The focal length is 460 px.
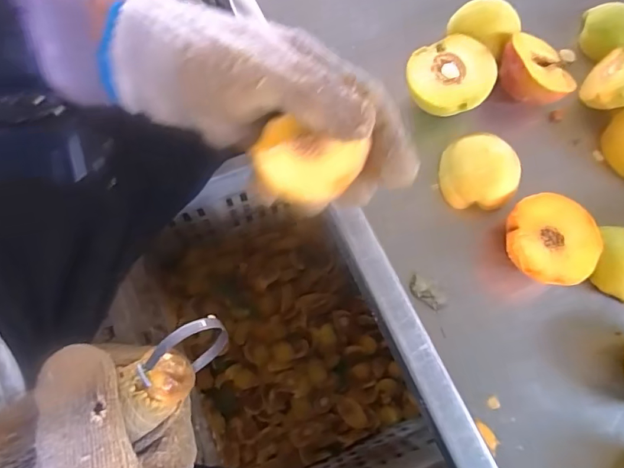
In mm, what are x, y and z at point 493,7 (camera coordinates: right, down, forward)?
(151, -189, 380)

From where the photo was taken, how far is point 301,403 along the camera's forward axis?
61.4 cm

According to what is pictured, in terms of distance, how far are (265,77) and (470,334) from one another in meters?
0.239

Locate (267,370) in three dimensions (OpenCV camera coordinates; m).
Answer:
(-0.058, 0.179, 0.604)

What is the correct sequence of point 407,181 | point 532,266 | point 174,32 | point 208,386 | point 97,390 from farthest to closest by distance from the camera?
point 208,386 > point 532,266 > point 407,181 > point 174,32 > point 97,390

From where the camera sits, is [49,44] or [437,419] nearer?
[49,44]

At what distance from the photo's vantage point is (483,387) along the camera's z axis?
1.058ft

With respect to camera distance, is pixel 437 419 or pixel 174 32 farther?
pixel 437 419

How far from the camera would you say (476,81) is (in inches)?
13.79

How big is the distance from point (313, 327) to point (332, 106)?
0.470 m

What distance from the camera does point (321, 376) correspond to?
24.79 inches

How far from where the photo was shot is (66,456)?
165mm

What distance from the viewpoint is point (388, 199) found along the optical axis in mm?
438

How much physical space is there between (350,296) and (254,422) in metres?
0.216

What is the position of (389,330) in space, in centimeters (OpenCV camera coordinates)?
(4.7, 5.8, 27.8)

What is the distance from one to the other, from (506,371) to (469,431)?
0.276 feet

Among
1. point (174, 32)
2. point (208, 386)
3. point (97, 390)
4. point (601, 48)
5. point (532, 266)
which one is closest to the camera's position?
point (97, 390)

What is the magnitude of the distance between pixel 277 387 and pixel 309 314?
0.104 metres

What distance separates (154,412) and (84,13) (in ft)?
0.600

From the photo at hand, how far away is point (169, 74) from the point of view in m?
0.212

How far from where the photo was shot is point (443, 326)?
1.095 feet

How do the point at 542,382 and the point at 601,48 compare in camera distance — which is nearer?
the point at 542,382

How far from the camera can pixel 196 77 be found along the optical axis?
20.4 cm
